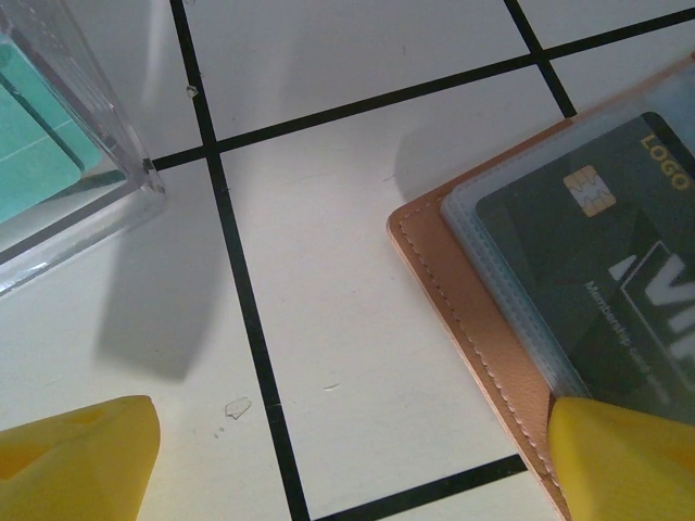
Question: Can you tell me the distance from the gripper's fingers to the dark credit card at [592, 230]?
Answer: about 7 centimetres

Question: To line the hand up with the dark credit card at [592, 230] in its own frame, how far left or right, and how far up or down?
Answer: right: 6 centimetres, then up: 3 centimetres

